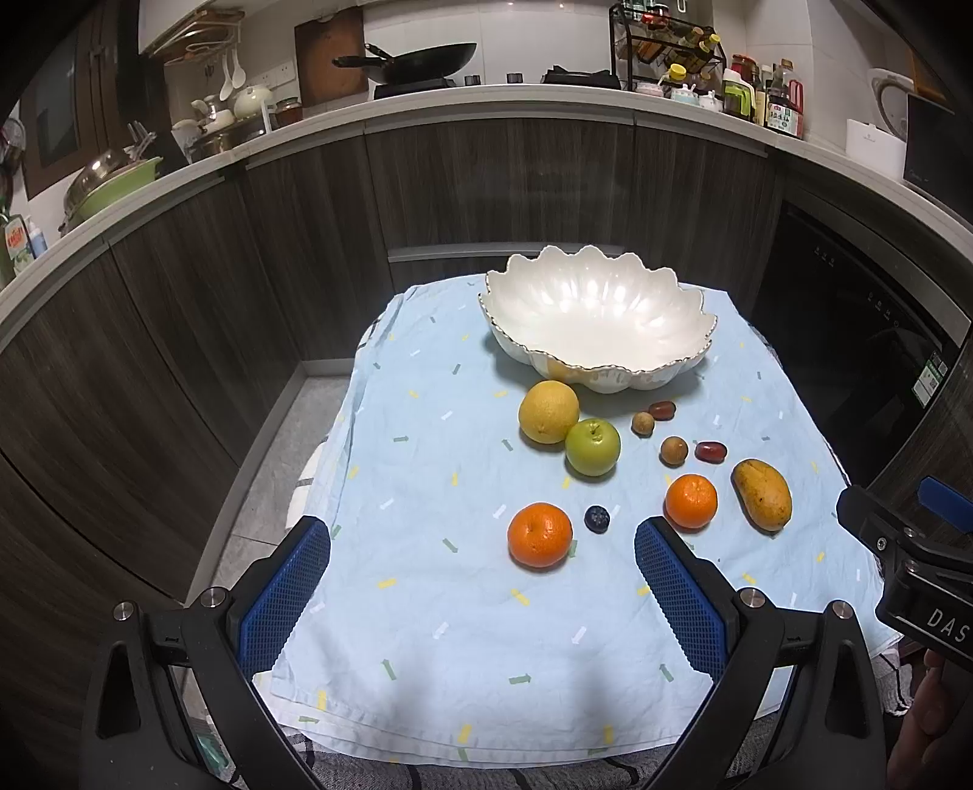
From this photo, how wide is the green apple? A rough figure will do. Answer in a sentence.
The estimated width of the green apple is 5 cm.
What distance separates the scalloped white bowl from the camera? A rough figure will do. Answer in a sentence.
In camera coordinates, the scalloped white bowl has a depth of 47 cm.
